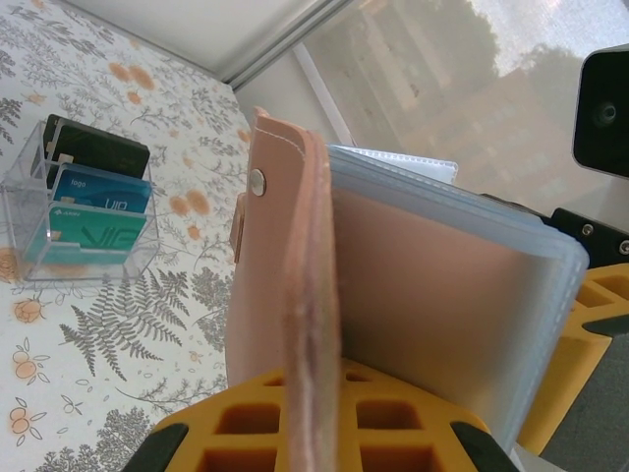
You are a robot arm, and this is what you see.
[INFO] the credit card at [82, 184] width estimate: 3.1 cm
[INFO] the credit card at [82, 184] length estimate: 8.2 cm
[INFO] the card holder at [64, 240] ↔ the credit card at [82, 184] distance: 4.8 cm
